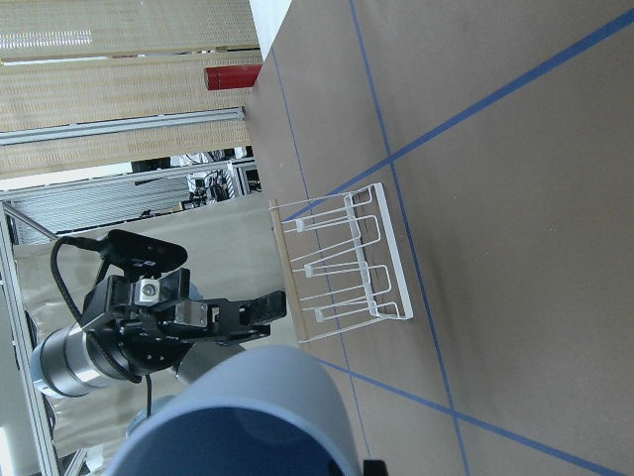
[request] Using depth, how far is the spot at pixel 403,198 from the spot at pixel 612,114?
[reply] ~344 mm
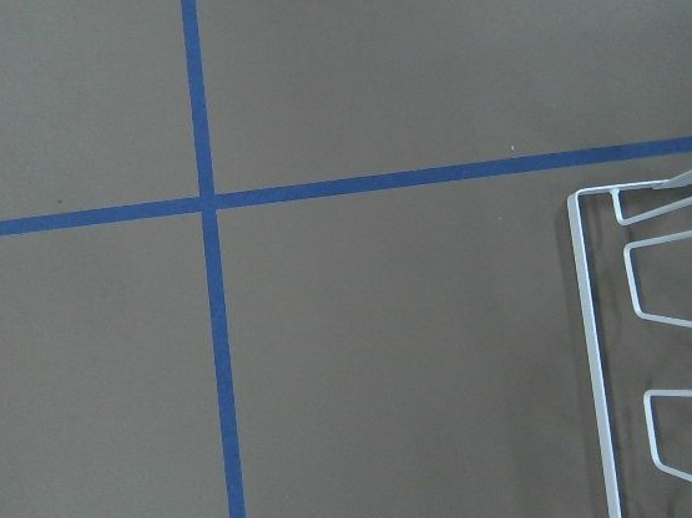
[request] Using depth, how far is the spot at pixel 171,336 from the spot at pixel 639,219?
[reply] ~308 mm
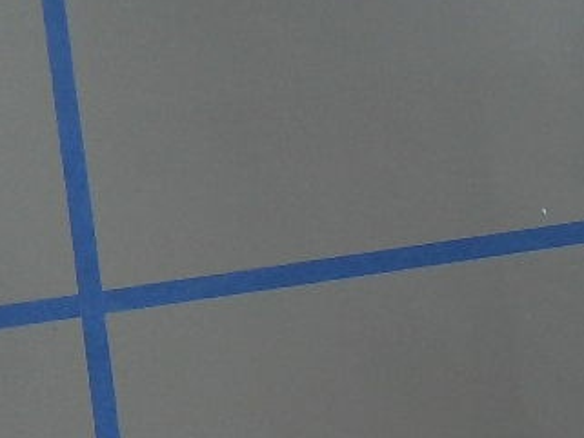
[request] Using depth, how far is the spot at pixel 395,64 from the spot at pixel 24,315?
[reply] ~198 mm
